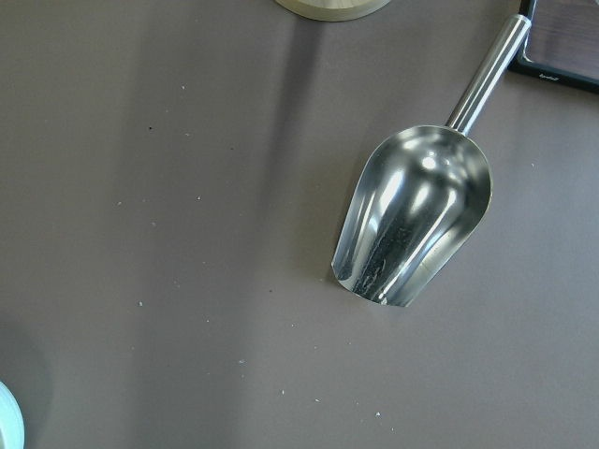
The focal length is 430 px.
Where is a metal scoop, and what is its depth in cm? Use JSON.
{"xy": [412, 220], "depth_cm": 34.0}
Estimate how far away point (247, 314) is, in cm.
35.8
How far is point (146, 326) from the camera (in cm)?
35.6
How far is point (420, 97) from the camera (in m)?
0.363
